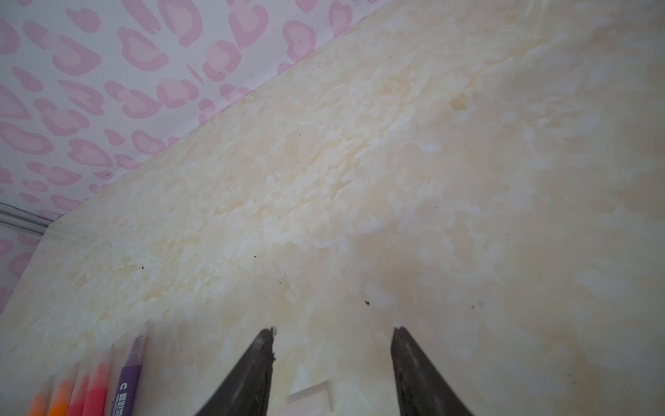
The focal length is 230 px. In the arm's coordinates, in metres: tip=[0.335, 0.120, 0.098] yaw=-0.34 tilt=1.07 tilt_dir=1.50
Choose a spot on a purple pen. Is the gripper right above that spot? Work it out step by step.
Purple pen: pixel (128, 382)
Where the gripper would land: (384, 349)
Error right in the image ≈ -0.261 m
Error up in the image ≈ -0.022 m
Image right, in the arm's axes = (cos(yaw), sin(yaw)) = (cos(-0.34), sin(-0.34)) = (0.943, -0.333)
Image up, in the arm's axes = (-sin(yaw), cos(yaw)) = (0.333, 0.943)
Move = error right × image right + error up × image up = -0.261 × (0.943, -0.333) + (-0.022) × (0.333, 0.943) = (-0.253, 0.066) m
New position = tip + move = (0.335, 0.120) + (-0.253, 0.066) = (0.082, 0.186) m
Length of the move = √((-0.253)² + 0.066²) = 0.261 m
Lined up (within 0.02 m)? 0.261 ≥ 0.02, so no
